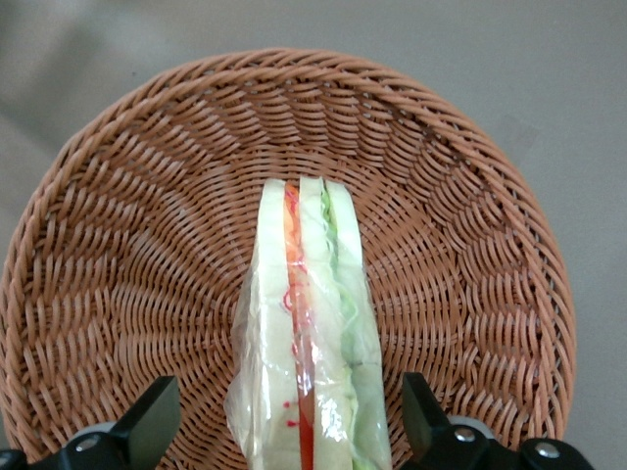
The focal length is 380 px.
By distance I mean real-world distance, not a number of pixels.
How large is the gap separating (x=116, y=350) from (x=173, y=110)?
152mm

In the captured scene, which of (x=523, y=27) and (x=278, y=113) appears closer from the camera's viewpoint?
(x=278, y=113)

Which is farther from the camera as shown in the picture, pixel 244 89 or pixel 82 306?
pixel 82 306

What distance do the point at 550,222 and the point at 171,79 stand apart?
9.35 inches

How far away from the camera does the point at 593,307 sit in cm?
23.4

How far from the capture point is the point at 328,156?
23.5cm

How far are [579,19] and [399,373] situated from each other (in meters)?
0.251

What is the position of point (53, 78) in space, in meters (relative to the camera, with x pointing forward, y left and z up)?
(0.262, 0.183, 0.112)

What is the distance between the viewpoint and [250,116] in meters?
0.217

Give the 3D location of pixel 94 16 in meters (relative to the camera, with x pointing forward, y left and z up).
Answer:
(0.262, 0.154, 0.156)

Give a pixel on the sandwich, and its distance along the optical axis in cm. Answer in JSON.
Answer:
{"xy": [309, 343], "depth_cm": 14.5}

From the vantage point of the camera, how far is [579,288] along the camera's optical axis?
0.771 feet

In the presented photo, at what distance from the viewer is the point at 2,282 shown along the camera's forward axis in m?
0.201

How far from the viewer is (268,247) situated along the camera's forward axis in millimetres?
177

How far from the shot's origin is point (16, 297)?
0.200 meters

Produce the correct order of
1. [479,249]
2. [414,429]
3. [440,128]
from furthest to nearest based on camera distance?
1. [479,249]
2. [440,128]
3. [414,429]

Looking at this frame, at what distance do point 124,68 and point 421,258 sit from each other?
0.236 metres

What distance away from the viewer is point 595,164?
0.237 meters
